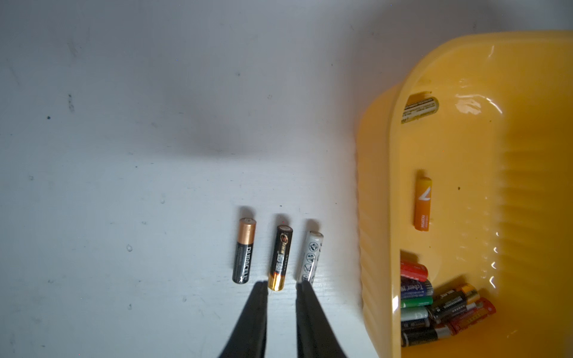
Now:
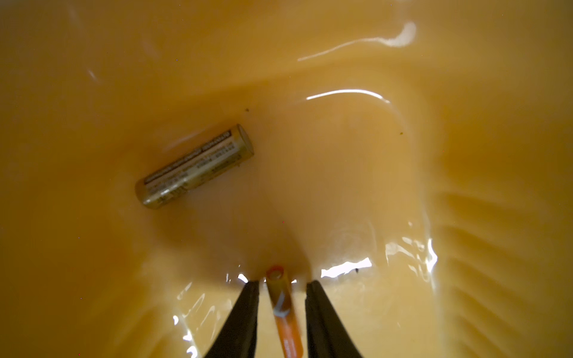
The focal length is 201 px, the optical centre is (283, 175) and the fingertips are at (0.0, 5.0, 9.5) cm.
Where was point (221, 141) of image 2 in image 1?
[428, 102]
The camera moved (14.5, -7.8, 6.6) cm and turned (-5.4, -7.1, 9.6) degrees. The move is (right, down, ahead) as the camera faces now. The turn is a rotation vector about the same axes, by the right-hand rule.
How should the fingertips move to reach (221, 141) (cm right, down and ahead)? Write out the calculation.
Match in image 1: (428, 102)
Lens distortion: small
Corrected for the turn = (428, 102) rotated by (5.4, 7.1, -9.6) degrees = (460, 41)
Disparity in x = 460 − 221 = 239 px
Pixels from centre = 460 − 283 = 177 px
Depth = (focal length × move right − pixels from centre × move ahead) ÷ disparity = (201 × 14.5 − 177 × 6.6) ÷ 239 = (2914.5 − 1168.2) ÷ 239 = 1746.3 ÷ 239 = 7.3 cm
Right of the camera = (x − centre x) × depth ÷ focal length = (221 − 283) × 7.3 ÷ 201 = -2.3 cm
Down from the camera = (y − centre y) × depth ÷ focal length = (141 − 175) × 7.3 ÷ 201 = -1.2 cm
Offset = (right, down, depth) − fingertips = (-2.3, -1.2, 7.3) − (0.0, 5.0, 9.5) = (-2.3, -6.2, -2.2) cm
Between the fingers? no
